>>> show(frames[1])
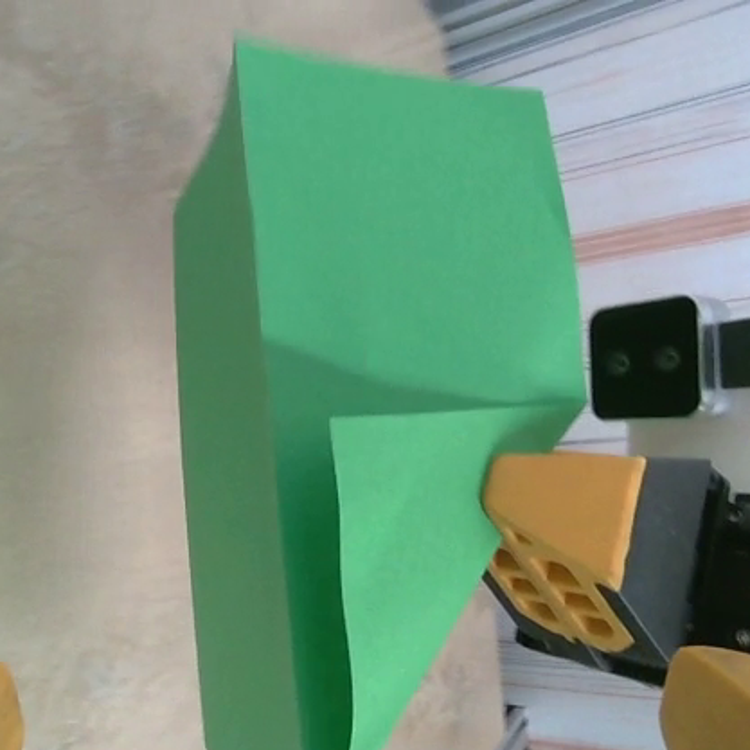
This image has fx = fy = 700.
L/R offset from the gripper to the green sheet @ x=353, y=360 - 0.005 m right
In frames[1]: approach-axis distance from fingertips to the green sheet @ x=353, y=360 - 0.092 m
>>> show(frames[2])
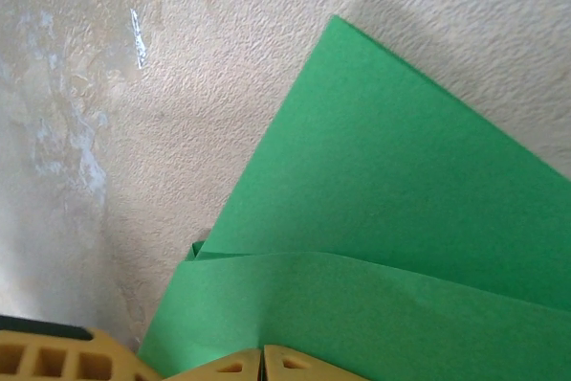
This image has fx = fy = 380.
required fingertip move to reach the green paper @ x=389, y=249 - 0.021 m right, 0.041 m up, 0.014 m back
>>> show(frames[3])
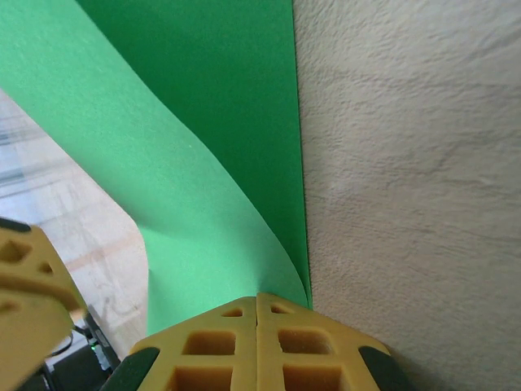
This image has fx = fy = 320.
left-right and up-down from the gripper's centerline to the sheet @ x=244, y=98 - 0.003 m left, 0.061 m up
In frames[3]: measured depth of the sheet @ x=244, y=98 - 0.064 m
